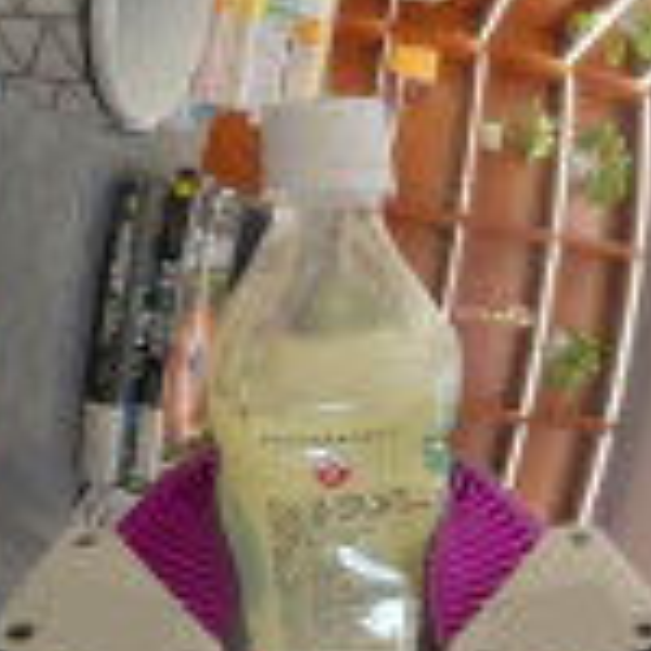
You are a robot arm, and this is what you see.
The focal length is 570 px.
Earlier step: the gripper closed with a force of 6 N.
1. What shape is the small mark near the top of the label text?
Roughly round
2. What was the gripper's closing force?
6 N
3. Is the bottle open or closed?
The bottle is closed.
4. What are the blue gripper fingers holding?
The gripper fingers are purple, not blue, and they are around a bottle.
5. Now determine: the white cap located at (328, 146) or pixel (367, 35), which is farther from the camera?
pixel (367, 35)
